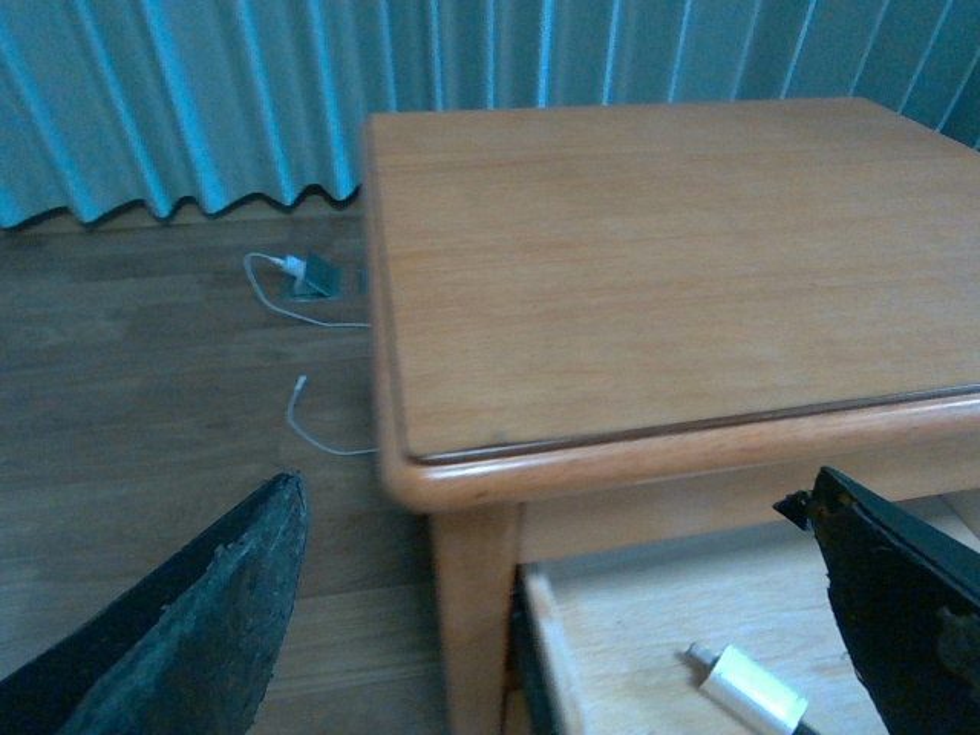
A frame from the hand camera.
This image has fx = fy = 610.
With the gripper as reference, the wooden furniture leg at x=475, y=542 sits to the left.
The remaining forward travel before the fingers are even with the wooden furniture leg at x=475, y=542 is 12.7 centimetres.
